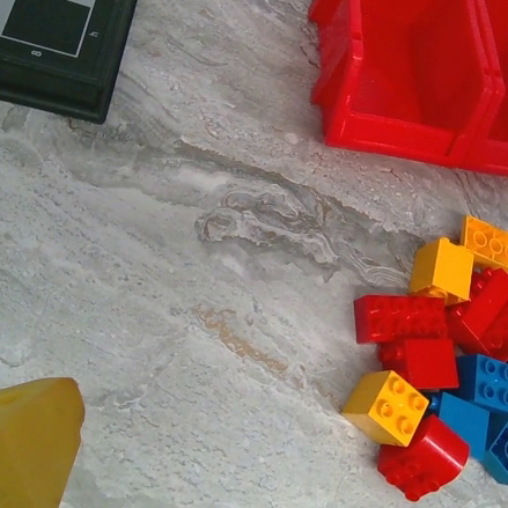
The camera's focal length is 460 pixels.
Query: What's your best estimate of how long the red lego located at 419,468 is in centimetres? Round it. Spell it out.
Result: five centimetres
Query: Please report the distance between the lens and the blue lego located at 486,377. (Unit: centimetres) Round it. Spell it out.
Result: thirty centimetres
